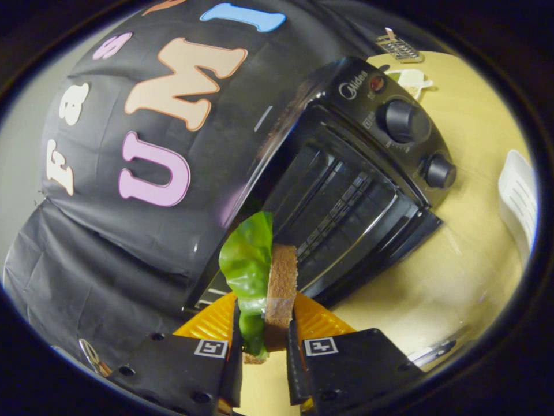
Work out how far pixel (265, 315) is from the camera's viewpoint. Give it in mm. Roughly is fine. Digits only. 89
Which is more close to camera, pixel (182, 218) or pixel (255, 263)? pixel (255, 263)
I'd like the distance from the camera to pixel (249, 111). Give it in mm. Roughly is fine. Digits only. 508
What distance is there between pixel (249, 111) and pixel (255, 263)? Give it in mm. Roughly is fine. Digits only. 556
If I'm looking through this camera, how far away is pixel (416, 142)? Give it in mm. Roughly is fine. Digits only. 99
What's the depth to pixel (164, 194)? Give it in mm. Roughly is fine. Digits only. 622
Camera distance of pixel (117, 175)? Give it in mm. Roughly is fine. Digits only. 531
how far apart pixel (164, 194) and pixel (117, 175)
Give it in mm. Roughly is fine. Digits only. 234
